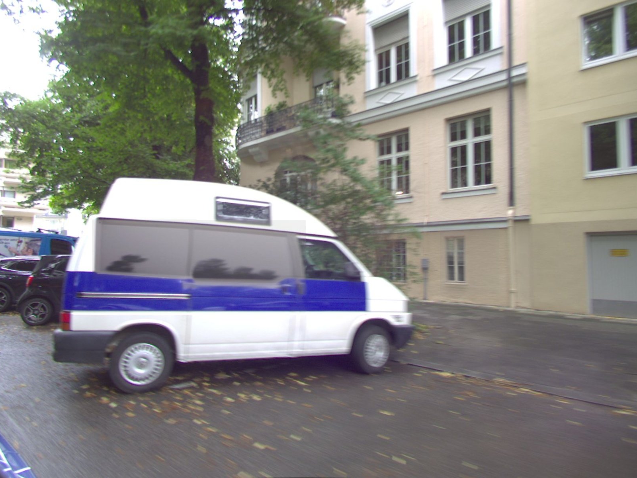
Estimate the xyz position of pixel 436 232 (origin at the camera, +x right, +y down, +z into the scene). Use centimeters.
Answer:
(379, -21, 1297)

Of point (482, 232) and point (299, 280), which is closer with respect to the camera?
point (299, 280)

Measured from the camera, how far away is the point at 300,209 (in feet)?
17.2

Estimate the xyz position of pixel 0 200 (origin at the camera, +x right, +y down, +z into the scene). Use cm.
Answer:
(-3027, -358, 3680)

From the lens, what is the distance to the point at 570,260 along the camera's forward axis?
34.7ft

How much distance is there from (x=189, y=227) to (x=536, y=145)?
1026 cm

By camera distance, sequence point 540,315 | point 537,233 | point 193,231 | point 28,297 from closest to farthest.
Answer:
point 193,231 → point 28,297 → point 540,315 → point 537,233

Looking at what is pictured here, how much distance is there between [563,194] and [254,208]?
8.83 metres

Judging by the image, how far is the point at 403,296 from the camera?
5589mm

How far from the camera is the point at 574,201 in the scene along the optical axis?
10.6 m

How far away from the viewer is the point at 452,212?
12.7m

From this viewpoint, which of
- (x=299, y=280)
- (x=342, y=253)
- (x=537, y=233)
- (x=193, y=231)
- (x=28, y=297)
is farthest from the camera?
(x=537, y=233)

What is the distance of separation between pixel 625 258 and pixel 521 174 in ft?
10.6

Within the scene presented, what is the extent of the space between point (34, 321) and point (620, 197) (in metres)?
13.8

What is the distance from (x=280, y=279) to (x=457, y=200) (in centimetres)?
931

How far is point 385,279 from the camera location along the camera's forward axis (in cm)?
554

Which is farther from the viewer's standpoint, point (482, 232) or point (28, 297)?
point (482, 232)

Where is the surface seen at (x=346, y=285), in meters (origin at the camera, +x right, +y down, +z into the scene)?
(0.36, 0.59, 5.18)

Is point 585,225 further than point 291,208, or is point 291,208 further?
point 585,225

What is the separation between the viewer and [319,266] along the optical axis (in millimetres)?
5127

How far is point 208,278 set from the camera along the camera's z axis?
4.46m

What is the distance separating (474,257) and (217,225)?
32.1ft

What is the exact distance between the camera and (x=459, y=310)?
10.8 m
